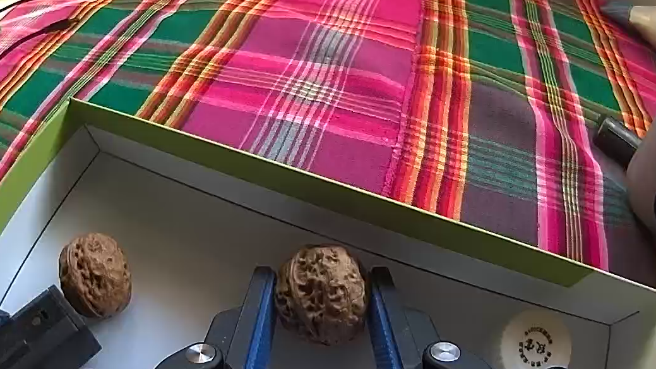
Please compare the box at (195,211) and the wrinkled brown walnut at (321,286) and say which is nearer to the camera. the wrinkled brown walnut
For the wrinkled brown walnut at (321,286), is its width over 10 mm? yes
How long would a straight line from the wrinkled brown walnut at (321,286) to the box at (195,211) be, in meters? around 0.07 m
